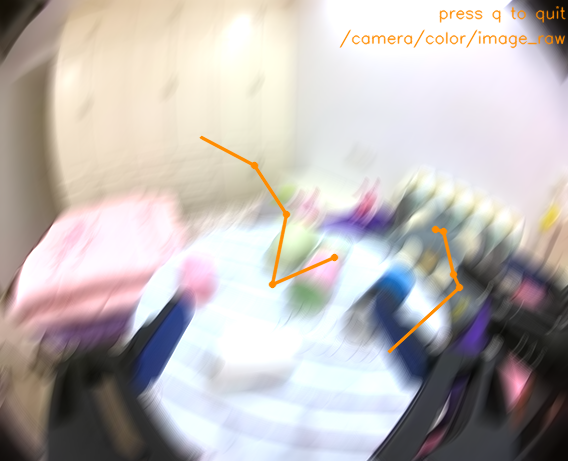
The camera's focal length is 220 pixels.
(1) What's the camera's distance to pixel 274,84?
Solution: 177cm
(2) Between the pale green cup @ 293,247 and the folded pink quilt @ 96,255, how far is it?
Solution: 83cm
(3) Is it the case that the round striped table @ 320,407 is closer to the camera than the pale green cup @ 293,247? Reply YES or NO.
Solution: YES
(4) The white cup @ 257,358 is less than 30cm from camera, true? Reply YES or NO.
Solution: YES
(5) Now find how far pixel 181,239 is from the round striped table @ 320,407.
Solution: 100cm
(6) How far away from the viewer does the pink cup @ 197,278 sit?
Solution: 33cm
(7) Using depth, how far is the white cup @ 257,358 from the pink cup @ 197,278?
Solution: 17cm
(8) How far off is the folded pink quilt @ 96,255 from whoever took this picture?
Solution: 67cm
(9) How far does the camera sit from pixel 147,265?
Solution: 71cm
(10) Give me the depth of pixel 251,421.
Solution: 17cm
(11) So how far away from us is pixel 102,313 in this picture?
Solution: 58cm
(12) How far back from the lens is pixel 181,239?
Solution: 102cm
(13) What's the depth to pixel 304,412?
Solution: 19cm
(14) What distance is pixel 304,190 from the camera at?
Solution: 163cm
